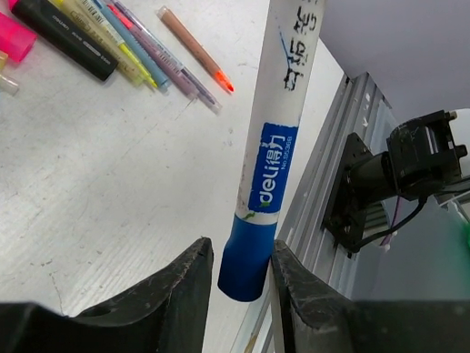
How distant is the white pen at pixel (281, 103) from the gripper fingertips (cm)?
6.9 cm.
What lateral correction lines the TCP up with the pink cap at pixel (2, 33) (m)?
Left 0.161 m.
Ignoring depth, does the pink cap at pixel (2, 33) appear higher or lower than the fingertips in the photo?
Higher.
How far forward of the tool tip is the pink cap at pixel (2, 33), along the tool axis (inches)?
6.0 in.
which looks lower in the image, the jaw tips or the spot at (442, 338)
The spot at (442, 338).
